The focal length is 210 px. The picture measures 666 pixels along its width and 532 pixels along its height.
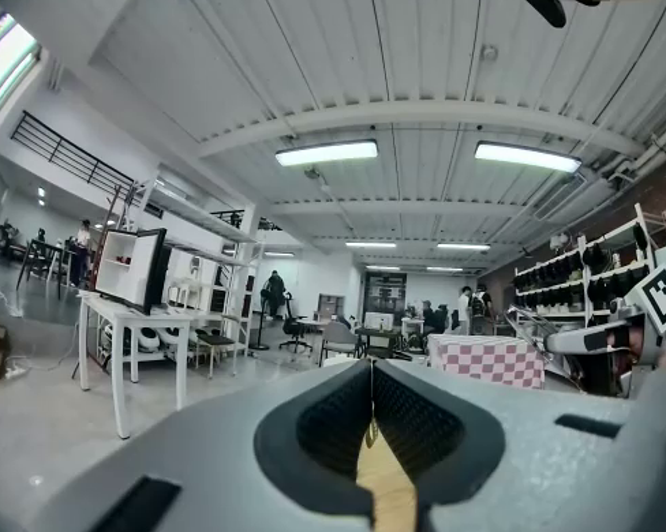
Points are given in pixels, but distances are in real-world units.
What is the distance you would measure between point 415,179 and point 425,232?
2052 millimetres

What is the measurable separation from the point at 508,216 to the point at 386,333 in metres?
2.863

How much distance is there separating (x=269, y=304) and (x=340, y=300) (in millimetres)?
1658

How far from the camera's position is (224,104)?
1.857 m

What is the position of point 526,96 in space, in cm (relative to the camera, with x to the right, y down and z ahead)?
(165.5, -155.4, 100.9)

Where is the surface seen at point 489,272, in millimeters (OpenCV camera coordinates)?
(3823, 174, 4200)

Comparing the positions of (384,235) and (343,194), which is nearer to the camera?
(343,194)

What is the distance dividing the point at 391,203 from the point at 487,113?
219.4cm

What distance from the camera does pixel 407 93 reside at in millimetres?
1464

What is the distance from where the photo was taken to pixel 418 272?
15.764ft

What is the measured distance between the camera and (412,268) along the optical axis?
4645 mm

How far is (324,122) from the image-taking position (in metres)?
1.804

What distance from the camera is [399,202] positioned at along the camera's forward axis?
335.4cm

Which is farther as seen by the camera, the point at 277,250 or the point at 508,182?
the point at 277,250

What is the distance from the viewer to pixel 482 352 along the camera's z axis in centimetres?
113.7

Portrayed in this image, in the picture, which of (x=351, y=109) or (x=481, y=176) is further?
(x=481, y=176)

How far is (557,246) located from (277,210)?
5.113 meters

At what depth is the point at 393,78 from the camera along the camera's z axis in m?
1.352

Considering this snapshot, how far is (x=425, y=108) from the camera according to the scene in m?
1.458

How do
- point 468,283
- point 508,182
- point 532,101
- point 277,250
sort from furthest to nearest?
point 277,250 > point 468,283 > point 508,182 > point 532,101

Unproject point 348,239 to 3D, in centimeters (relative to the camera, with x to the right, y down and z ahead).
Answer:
(38.3, -66.7, 510.6)

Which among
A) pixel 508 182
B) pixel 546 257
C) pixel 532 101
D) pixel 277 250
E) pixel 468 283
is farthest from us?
pixel 277 250

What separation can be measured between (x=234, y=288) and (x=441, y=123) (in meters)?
3.785
